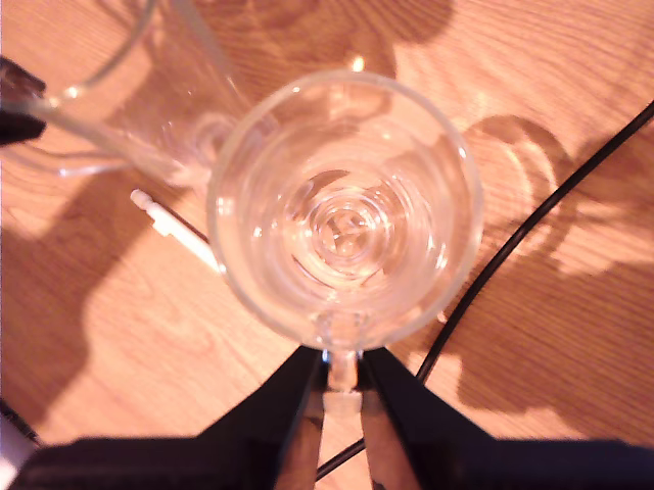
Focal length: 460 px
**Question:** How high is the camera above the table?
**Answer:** 21.5 centimeters

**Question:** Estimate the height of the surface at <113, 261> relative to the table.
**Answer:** 0.0 centimeters

